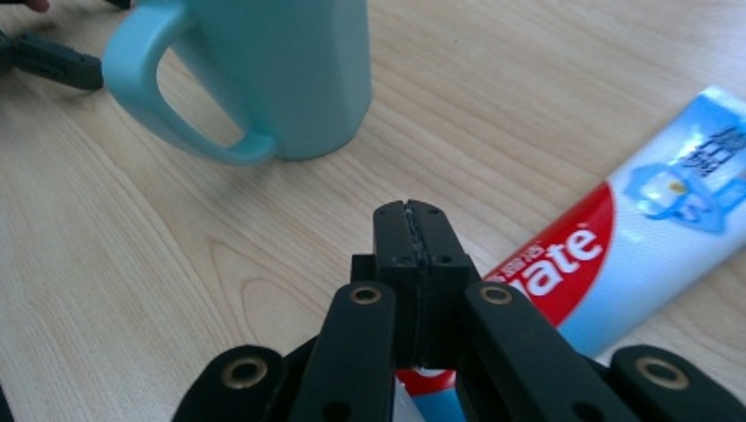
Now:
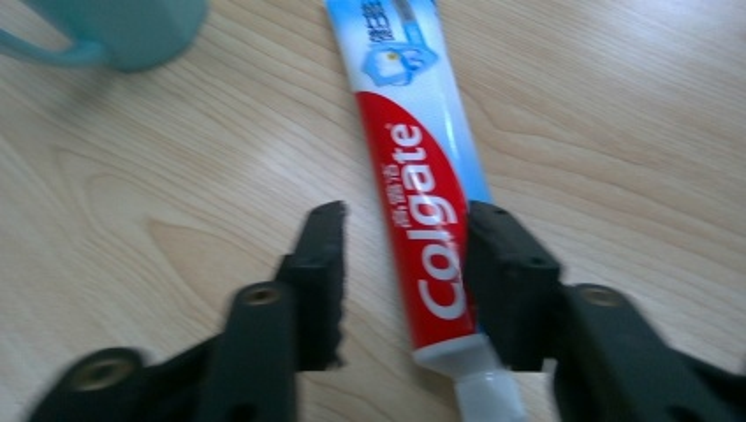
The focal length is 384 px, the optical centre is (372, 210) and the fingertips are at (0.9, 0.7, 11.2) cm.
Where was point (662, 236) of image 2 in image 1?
out of view
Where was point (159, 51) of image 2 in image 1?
[326, 143]
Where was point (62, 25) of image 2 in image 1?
[238, 115]
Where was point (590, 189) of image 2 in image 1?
out of view
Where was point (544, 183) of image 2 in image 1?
out of view
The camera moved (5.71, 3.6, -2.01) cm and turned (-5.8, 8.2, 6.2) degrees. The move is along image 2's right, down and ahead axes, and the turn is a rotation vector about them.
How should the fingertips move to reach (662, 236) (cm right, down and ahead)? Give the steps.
Match in image 1: out of view, so can't triangulate
Depth ≈ 14.8 cm
Right of the camera = (x - centre x) · depth / focal length = (662 - 372) · 14.8 / 384 = 11.2 cm
Down from the camera = (y - centre y) · depth / focal length = (236 - 210) · 14.8 / 384 = 1.0 cm
Offset = (right, down, depth) - fingertips = (11.2, 1.0, 14.8) - (0.9, 0.7, 11.2) = (10.3, 0.3, 3.6) cm
Would closing now pinch that exact spot? no
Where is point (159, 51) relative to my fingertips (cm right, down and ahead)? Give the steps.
Match in image 1: (326, 143)
Lens distortion: small
Without the rotation = (326, 143) rotated by (5.8, -8.2, -6.2) degrees = (258, 108)
Disparity in x = 258 - 159 = 99 px
Pixels from centre = 258 - 372 = -114 px
Depth = (focal length · move right - pixels from centre · move ahead) / disparity = (384 · 5.71 - (-114) · (-2.01)) / 99 = (2192.64 - 229.14) / 99 = 1963.5 / 99 = 19.8 cm
Right of the camera ≈ -11.1 cm
Down from the camera ≈ -8.3 cm
Offset = (right, down, depth) - fingertips = (-11.1, -8.3, 19.8) - (0.9, 0.7, 11.2) = (-12.0, -9.0, 8.6) cm
Would closing now pinch that exact spot? no
